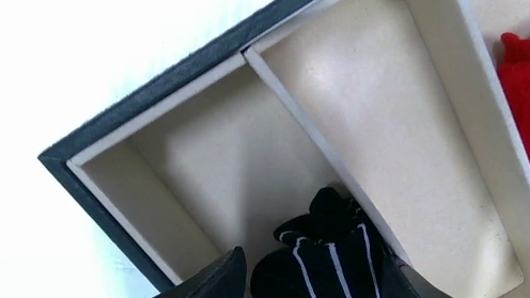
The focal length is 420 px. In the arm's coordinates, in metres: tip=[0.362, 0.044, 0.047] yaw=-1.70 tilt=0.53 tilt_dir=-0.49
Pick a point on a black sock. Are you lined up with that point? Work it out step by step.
Black sock: at (320, 282)
Spot straight below the gripper: (310, 255)
Offset right in the image ≈ 0.003 m
Offset up in the image ≈ -0.011 m
Image right, in the arm's axes = (cos(yaw), sin(yaw)) = (cos(-1.70), sin(-1.70)) = (-0.129, -0.992)
Image up, in the arm's axes = (-sin(yaw), cos(yaw)) = (0.992, -0.129)
Move = offset right * image right + offset up * image up = 0.003 * (-0.129, -0.992) + (-0.011) * (0.992, -0.129) = (-0.011, -0.002) m
Target = tip + move = (0.362, 0.044) + (-0.011, -0.002) = (0.351, 0.042) m
Distance to move = sqrt((-0.011)^2 + (-0.002)^2) = 0.011 m
Lined up (within 0.02 m)? 0.011 < 0.02, so yes
